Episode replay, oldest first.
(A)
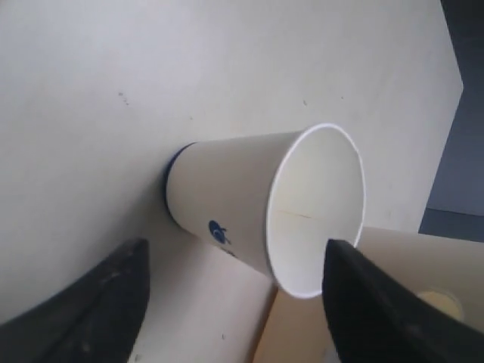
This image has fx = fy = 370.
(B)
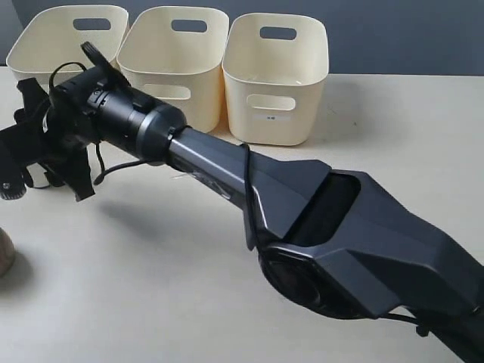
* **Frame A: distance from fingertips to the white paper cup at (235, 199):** 4.2 cm
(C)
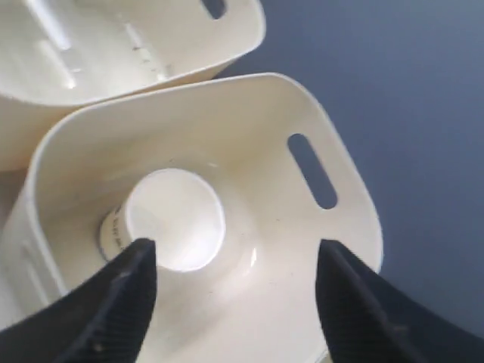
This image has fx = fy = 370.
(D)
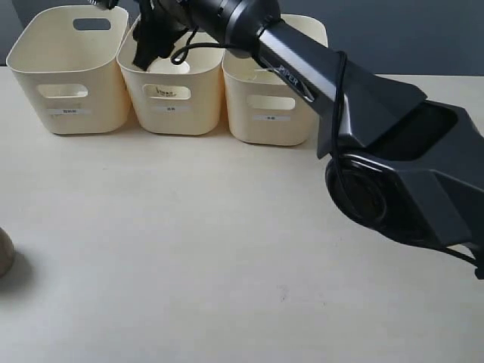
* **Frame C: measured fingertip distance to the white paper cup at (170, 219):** 13.7 cm
